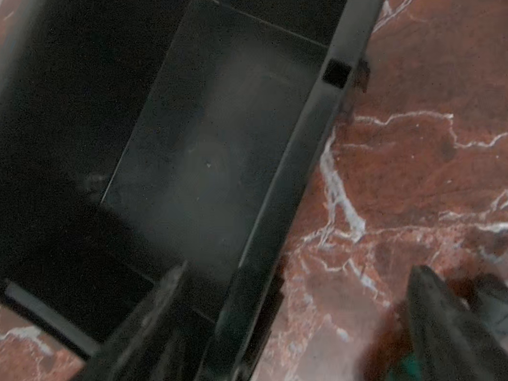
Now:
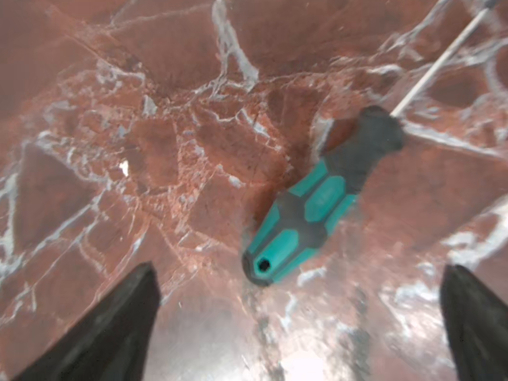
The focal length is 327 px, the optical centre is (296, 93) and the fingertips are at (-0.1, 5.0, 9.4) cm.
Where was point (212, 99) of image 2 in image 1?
[320, 247]
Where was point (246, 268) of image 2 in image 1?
out of view
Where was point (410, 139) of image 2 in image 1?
out of view
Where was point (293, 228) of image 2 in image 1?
out of view
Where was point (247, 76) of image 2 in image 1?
[354, 227]
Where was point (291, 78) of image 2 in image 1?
[397, 231]
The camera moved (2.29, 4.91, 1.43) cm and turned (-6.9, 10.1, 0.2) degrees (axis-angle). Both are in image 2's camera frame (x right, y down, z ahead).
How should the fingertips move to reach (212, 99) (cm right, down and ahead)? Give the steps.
Match in image 1: (320, 247)
Lens distortion: small, but non-square pixels can throw off triangulation
Depth: about 15.5 cm
Right of the camera = (x - centre x) * depth / focal length = (212 - 296) * 15.5 / 327 = -4.0 cm
Down from the camera = (y - centre y) * depth / focal length = (99 - 93) * 15.5 / 327 = 0.3 cm
From the fingertips = (right, down, depth) - fingertips = (-4.0, 0.3, 15.5) - (-0.1, 5.0, 9.4) = (-3.9, -4.7, 6.1) cm
Between the fingers? no
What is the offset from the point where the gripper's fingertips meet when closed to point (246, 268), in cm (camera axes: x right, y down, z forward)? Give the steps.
Match in image 1: out of view, so can't triangulate
Depth: about 13.5 cm
Right of the camera: about -2.1 cm
Down from the camera: about 6.8 cm
From the fingertips = (right, down, depth) - fingertips = (-2.1, 6.8, 13.5) - (-0.1, 5.0, 9.4) = (-2.0, 1.8, 4.1) cm
Between the fingers? no
